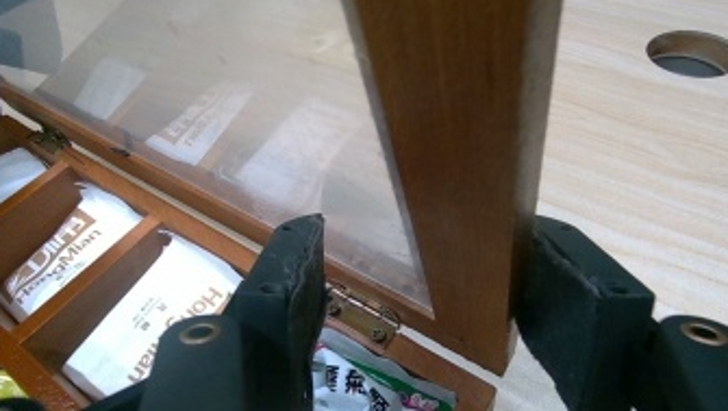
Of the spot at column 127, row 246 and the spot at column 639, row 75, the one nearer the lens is the spot at column 127, row 246.
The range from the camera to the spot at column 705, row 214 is 0.199 m.
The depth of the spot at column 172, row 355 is 0.061 m.
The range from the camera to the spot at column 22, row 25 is 0.158 m.
